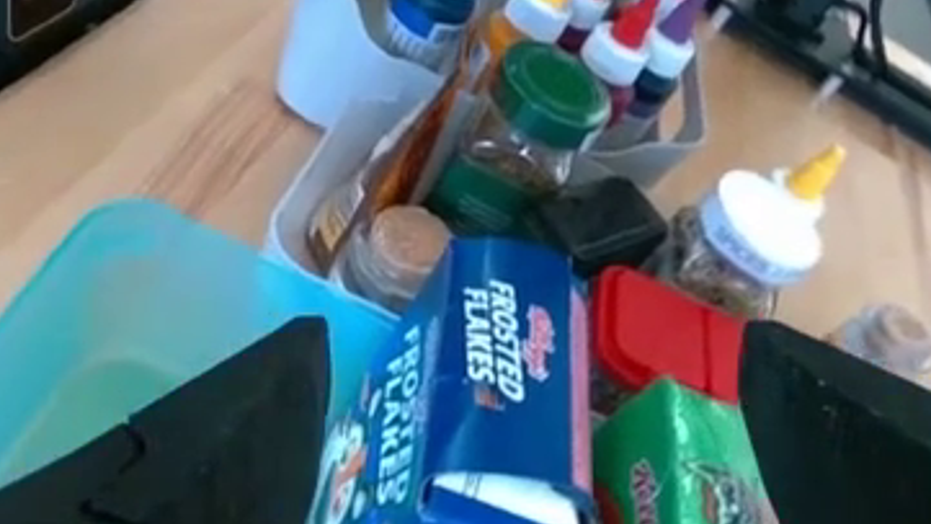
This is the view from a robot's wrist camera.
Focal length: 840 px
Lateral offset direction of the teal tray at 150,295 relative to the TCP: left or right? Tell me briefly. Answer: Looks like left.
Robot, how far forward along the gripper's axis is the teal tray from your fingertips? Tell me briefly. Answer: Approximately 13.8 cm.
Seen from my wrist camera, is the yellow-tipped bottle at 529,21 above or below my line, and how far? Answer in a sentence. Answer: Jog 0.7 cm up.
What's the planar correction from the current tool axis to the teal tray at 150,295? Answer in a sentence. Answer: It's 10.8 cm left and 5.9 cm down in the gripper's frame.
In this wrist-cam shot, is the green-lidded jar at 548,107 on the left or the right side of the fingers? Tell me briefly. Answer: Should be right.
